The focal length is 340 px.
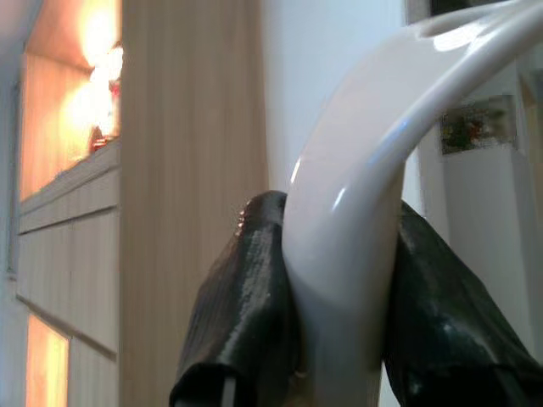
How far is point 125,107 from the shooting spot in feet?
2.587

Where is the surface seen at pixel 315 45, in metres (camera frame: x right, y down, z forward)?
(0.111, -0.386, 0.849)

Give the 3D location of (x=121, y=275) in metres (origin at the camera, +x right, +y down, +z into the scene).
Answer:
(-0.333, 0.171, 0.760)

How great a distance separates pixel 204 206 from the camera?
0.895 metres

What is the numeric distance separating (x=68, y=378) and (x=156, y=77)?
32.61 inches

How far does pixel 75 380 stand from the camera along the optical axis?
0.870m

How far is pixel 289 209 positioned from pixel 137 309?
814 millimetres

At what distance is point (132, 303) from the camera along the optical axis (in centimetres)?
77.0

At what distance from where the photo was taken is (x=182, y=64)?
2.904 ft

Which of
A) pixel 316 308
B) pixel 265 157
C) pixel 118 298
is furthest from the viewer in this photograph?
pixel 265 157

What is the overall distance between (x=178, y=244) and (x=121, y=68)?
0.441m

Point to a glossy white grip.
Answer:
[356,213]

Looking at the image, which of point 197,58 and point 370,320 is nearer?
point 370,320

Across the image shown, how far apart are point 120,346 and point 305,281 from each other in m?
0.824

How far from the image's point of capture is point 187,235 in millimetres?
861

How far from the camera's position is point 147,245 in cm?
79.8

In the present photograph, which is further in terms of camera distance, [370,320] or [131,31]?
[131,31]

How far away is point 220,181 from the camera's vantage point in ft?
3.049
